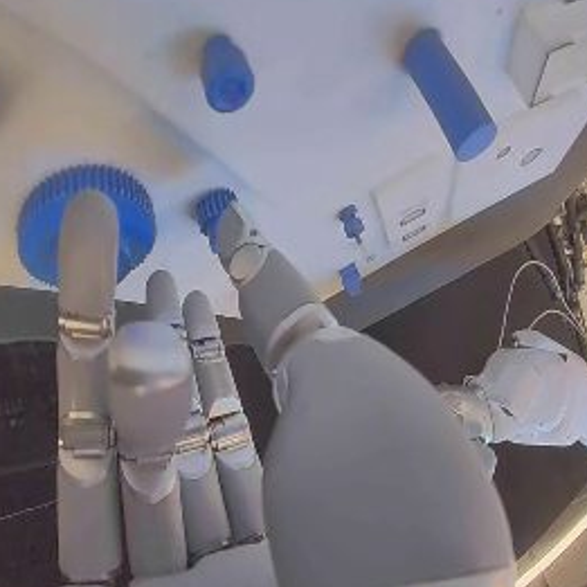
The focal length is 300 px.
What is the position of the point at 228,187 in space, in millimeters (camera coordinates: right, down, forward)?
(-32, -43, 147)

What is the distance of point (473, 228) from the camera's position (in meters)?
0.362

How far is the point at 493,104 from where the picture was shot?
149mm

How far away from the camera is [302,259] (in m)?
0.254

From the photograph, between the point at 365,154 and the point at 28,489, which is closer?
the point at 365,154

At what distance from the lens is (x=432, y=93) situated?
0.301 feet

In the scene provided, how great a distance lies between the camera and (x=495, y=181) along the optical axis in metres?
0.240

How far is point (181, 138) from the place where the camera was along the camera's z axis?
110 mm

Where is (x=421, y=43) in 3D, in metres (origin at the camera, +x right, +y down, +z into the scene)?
(0.045, -0.073, 0.092)

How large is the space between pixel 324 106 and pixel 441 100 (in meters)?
0.044

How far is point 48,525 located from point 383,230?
0.722 meters

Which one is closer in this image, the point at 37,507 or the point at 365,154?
the point at 365,154

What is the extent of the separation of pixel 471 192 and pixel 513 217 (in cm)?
21.1

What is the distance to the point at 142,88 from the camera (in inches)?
2.96

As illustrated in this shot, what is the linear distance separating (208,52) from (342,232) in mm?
180

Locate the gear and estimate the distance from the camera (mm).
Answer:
(46,228), 93 mm

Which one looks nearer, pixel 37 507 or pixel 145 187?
pixel 145 187

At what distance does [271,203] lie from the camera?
0.166 m
